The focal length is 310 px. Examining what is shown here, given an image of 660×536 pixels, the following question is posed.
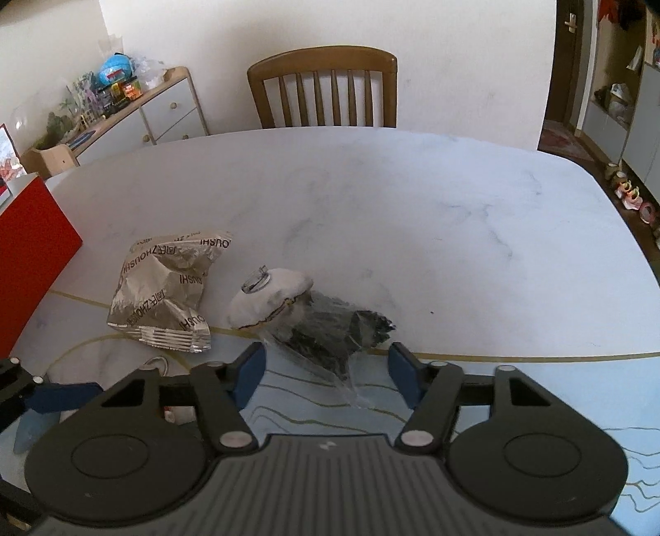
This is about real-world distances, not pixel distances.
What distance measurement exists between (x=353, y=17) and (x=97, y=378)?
3.367ft

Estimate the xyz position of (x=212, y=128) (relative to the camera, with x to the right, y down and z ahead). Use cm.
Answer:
(-45.8, -59.2, 106.5)

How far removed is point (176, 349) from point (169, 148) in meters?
0.37

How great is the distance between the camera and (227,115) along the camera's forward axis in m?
1.02

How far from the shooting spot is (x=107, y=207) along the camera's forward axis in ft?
1.10

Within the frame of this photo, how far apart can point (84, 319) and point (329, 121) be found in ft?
2.98

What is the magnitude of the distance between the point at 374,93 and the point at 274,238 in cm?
77.3

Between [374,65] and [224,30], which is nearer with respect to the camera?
[374,65]

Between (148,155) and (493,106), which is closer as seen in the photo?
(148,155)

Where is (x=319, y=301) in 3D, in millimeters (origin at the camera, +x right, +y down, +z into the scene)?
(-4, 13, 160)

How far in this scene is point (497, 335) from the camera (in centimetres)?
16.6

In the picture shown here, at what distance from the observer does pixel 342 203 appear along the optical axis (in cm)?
26.1

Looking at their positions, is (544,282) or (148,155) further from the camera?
(148,155)

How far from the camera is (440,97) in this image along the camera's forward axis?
33.02 inches

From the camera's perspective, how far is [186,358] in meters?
0.18

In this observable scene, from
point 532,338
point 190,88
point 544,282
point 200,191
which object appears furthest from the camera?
point 190,88

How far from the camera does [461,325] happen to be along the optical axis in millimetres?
175

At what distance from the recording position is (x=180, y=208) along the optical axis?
0.29 metres

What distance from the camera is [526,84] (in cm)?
70.5

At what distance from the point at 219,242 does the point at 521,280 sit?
0.714 ft

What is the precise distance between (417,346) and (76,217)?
1.572 ft

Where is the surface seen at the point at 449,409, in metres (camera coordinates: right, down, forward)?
(0.030, 0.032, 0.067)

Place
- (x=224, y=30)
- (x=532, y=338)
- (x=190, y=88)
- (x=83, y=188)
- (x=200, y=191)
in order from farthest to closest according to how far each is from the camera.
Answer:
1. (x=190, y=88)
2. (x=224, y=30)
3. (x=83, y=188)
4. (x=200, y=191)
5. (x=532, y=338)
